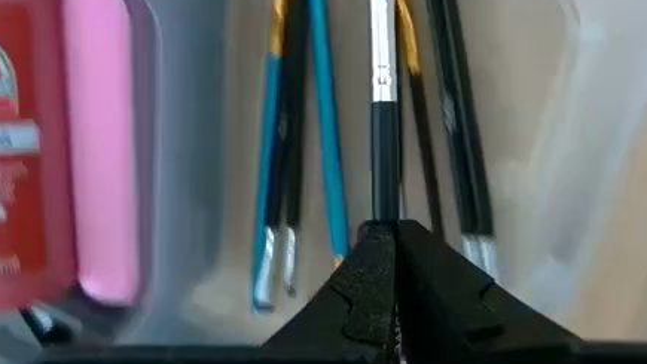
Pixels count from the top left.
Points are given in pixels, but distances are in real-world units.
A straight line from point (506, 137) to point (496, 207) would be 0.03 meters long.
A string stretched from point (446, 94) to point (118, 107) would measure 0.12 meters.
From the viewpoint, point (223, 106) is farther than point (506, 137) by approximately 0.04 meters.
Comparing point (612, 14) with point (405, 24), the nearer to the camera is point (612, 14).
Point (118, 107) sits 0.18 meters from the camera.
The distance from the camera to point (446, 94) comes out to 0.18 meters.
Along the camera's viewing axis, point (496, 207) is 0.19 meters out.
